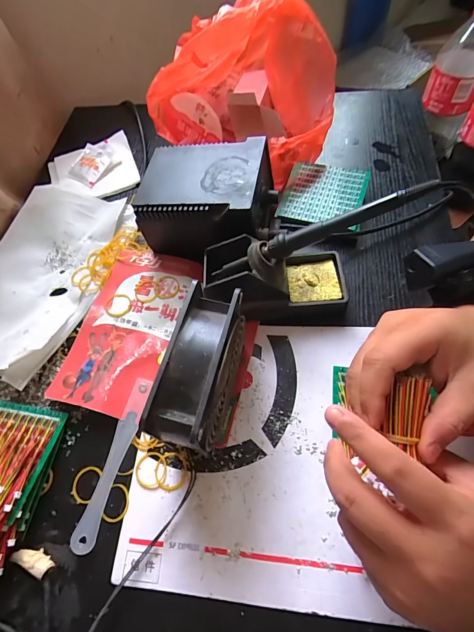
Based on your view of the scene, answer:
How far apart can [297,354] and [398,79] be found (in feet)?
2.966

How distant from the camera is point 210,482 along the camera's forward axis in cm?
30.6

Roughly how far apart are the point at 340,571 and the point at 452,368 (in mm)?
184

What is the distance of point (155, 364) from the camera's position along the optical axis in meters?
0.362

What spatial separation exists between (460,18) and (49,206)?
1335 millimetres

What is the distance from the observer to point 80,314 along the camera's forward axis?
40.6 centimetres

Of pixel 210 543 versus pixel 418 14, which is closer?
pixel 210 543

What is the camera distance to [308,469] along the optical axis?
301 mm

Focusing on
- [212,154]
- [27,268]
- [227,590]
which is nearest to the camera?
[227,590]

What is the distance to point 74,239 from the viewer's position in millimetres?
460

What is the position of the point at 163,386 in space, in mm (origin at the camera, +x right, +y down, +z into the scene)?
(-51, 48, 230)

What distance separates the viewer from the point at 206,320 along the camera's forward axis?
0.257 metres

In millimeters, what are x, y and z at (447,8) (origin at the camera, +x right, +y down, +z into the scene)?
(610, -890, 972)

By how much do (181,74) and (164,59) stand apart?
1.283 feet

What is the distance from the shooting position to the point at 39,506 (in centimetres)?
31.5

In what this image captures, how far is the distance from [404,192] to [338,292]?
0.121 m

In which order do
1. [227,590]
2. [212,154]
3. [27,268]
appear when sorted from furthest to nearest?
1. [27,268]
2. [212,154]
3. [227,590]

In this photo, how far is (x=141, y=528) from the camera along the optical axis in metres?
0.293

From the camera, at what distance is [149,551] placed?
0.285m

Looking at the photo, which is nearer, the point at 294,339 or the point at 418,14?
the point at 294,339

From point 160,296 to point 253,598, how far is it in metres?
0.301

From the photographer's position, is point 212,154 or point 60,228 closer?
point 212,154

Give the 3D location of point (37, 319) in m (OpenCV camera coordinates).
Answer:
(-0.238, 0.004, 0.397)
